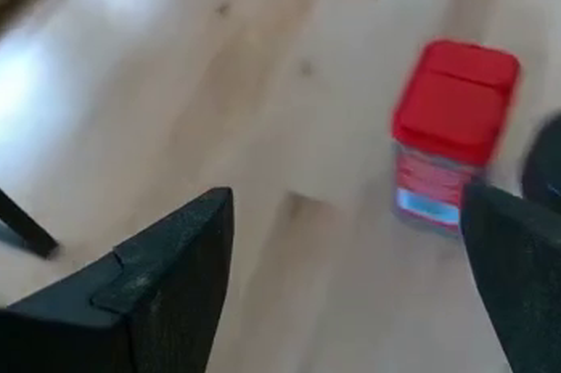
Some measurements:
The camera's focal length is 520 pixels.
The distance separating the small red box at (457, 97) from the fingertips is 140 millimetres.
